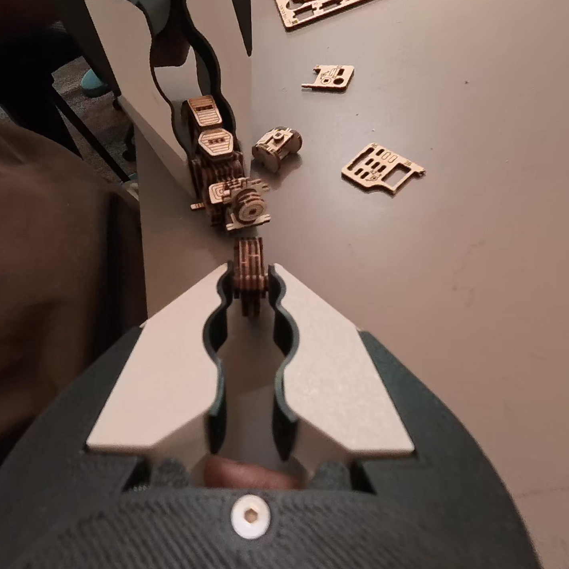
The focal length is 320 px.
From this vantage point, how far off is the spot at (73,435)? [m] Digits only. 0.060
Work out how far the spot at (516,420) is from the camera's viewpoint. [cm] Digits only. 13.6
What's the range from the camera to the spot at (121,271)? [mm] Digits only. 212
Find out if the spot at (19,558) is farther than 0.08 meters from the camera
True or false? false
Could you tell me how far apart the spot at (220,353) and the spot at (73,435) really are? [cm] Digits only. 10.6
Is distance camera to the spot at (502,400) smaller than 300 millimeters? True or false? true
